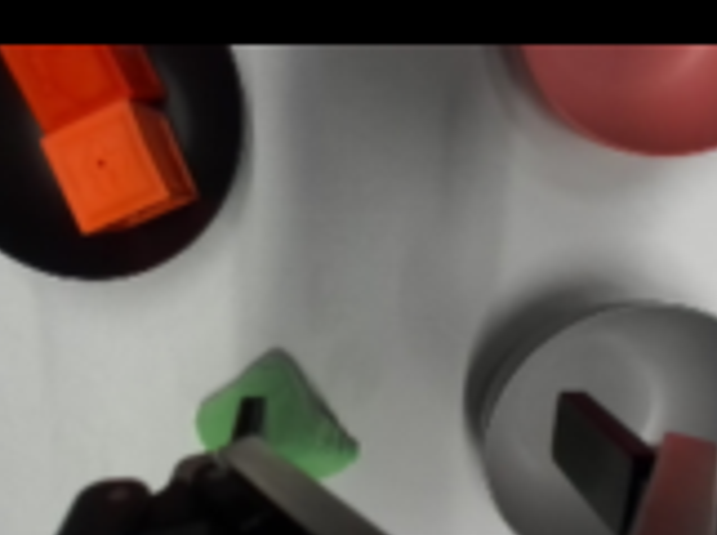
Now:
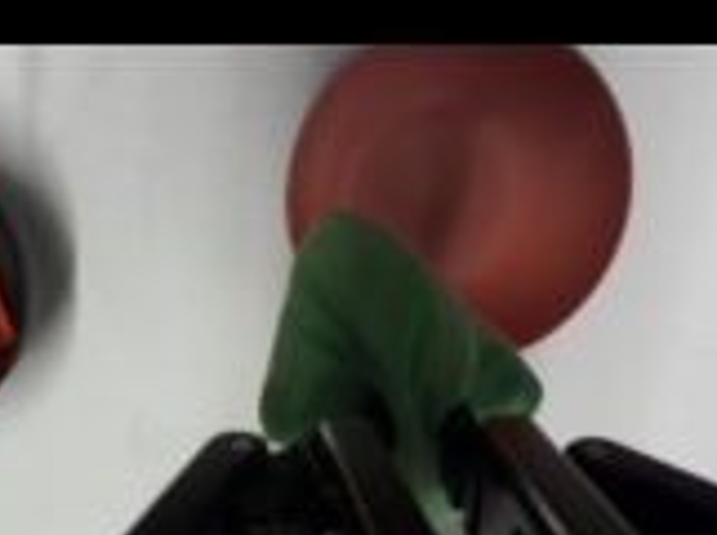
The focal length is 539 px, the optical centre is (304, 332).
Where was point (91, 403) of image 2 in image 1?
[268, 268]
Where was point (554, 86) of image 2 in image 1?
out of view
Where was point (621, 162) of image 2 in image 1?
out of view
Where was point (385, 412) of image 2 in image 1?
out of view
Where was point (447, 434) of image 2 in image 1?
on the gripper
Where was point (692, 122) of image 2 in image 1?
out of view
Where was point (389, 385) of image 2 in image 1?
out of view
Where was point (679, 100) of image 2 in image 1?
out of view
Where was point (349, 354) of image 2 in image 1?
out of view
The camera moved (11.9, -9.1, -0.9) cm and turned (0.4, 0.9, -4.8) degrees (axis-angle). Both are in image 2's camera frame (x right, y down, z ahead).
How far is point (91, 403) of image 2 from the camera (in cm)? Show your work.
Match in image 1: (268, 268)
Lens distortion: small
With the camera's turn undone = (268, 268) rotated by (-0.4, -0.9, 4.8) degrees = (265, 269)
Parallax in x = 265 − 91 = 174 px
Pixels from centre = 265 − 304 = -39 px
Depth = (focal length × move right − pixels from centre × move ahead) / parallax = (539 × 11.9 − (-39) × (-0.9)) / 174 = (6414.1 − 35.1) / 174 = 6379 / 174 = 36.7 cm
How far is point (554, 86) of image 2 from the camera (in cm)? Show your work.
Match in image 1: out of view, so can't triangulate
Depth by eye ≈ 28.2 cm
